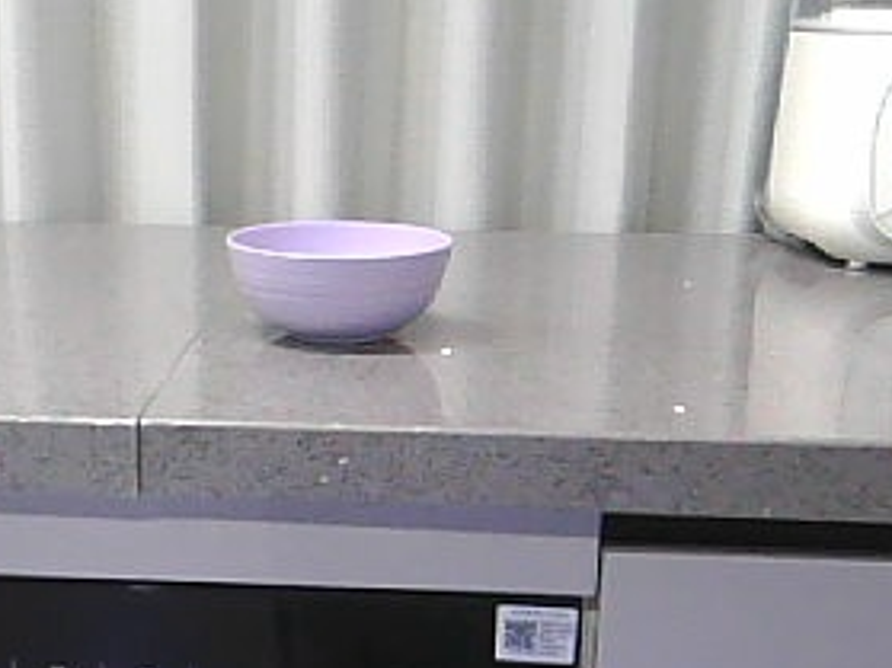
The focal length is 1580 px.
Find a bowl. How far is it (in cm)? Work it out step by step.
Location: (330, 279)
Opposite edges: (234, 281), (439, 281)
Span in the image = 439 - 234 = 205 px
True span ~ 11.7 cm
Distance = focal length * true span / span in the image = 1580 * 11.7 / 205 = 90.2 cm
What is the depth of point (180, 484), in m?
0.772
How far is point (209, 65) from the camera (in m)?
1.343
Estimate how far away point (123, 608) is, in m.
0.812
